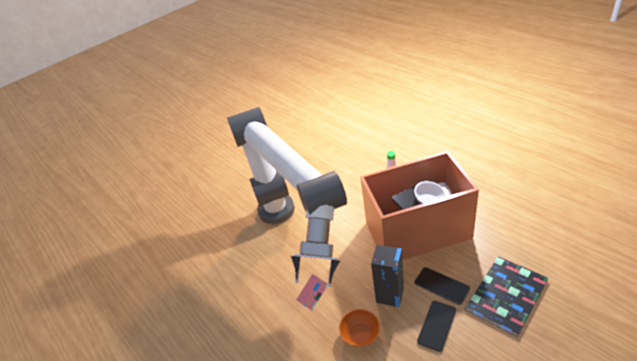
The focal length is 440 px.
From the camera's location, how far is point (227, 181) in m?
1.861

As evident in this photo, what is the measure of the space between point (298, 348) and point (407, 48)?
5.902 feet

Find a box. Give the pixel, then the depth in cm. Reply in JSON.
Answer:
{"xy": [388, 275], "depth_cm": 120.2}

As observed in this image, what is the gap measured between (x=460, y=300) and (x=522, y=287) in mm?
181

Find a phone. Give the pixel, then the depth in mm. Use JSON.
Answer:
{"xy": [436, 326], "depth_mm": 1224}

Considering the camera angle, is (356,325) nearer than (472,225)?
Yes

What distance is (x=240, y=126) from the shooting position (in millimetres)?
1451

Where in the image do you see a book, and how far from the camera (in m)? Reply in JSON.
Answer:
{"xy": [507, 296], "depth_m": 1.253}

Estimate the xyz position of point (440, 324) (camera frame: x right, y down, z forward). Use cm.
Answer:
(33.9, 40.2, 122.6)

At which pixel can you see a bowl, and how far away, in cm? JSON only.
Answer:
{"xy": [359, 327], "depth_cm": 126.3}

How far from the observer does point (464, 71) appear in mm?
2200

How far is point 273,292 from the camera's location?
140.6cm

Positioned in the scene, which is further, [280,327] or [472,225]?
[472,225]

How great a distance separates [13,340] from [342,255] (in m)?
1.111

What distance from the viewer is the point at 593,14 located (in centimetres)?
241.2

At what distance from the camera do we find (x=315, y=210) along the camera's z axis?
1.225 meters

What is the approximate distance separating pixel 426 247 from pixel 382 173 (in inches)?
10.75

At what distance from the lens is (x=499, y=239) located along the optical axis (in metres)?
1.420

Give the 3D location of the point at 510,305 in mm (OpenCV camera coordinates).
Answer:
(535, 349, 1230)

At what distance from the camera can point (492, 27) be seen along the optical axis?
2.488 m
